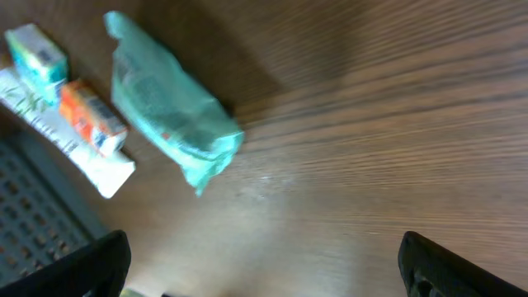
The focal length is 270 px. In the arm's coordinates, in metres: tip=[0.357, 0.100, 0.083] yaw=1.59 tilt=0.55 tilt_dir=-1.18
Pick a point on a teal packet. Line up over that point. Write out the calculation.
Teal packet: at (163, 102)
Spot straight below the gripper: (338, 129)
Error right in the image ≈ -0.107 m
Error up in the image ≈ 0.005 m
Image right, in the arm's axes = (cos(yaw), sin(yaw)) = (cos(1.59), sin(1.59)) = (-0.019, 1.000)
Image up, in the arm's axes = (-sin(yaw), cos(yaw)) = (-1.000, -0.019)
Move = error right × image right + error up × image up = -0.107 × (-0.019, 1.000) + 0.005 × (-1.000, -0.019) = (-0.003, -0.107) m
Target = tip + move = (0.357, 0.100) + (-0.003, -0.107) = (0.354, -0.007) m
Distance to move = √((-0.003)² + (-0.107)²) = 0.107 m
Lined up before the move (within 0.02 m)? 0.107 ≥ 0.02, so no
